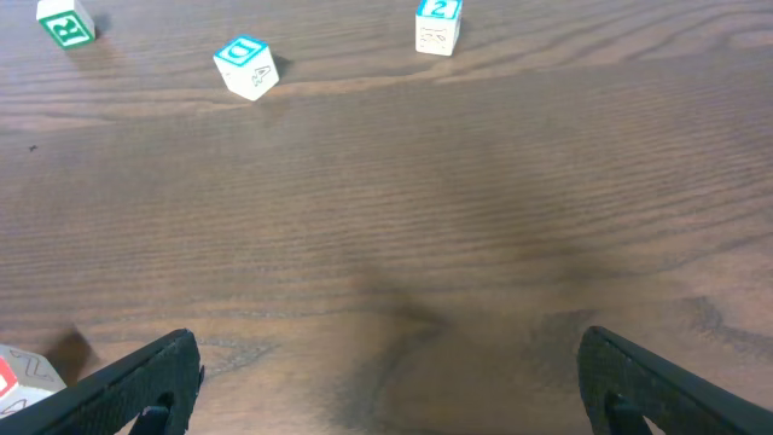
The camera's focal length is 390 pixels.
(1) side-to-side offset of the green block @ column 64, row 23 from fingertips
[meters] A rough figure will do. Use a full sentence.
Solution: For the fingers to line up with the green block @ column 64, row 23, the hand should shift 0.27 meters left.
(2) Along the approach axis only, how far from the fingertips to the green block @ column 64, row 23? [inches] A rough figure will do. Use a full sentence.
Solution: Along the tool axis, the green block @ column 64, row 23 sits beyond the tool tip by 12 inches.
